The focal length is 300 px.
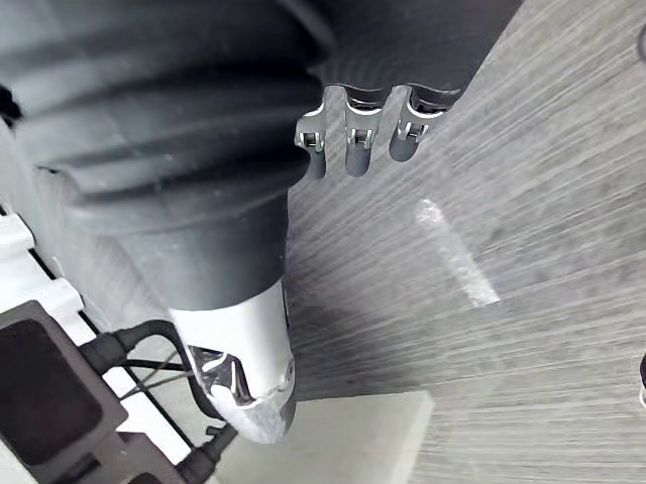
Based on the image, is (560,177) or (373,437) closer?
(560,177)

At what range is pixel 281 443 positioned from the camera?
1039mm

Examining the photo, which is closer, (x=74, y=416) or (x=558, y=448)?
(x=74, y=416)

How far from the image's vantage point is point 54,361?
1.555 ft

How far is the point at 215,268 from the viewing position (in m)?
0.056

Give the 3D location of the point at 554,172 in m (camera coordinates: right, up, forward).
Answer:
(0.378, 0.126, 0.482)

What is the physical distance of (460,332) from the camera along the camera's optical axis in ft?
2.307

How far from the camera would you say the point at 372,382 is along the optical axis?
0.963 m

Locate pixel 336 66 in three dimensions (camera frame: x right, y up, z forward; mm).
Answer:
(5, 41, 68)

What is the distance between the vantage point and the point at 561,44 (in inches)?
16.30

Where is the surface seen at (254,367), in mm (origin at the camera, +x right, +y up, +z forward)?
(-15, -29, 77)

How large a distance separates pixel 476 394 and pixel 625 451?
287 millimetres

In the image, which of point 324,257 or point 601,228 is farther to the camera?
point 324,257

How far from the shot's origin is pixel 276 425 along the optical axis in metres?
0.118

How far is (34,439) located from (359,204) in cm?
67.4

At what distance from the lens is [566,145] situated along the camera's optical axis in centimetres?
45.9

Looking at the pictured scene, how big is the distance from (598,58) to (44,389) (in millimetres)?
905

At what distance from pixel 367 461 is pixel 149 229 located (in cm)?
86.9

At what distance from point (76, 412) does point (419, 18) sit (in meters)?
0.630

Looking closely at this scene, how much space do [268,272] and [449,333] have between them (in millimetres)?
757

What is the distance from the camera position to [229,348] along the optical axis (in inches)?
2.82
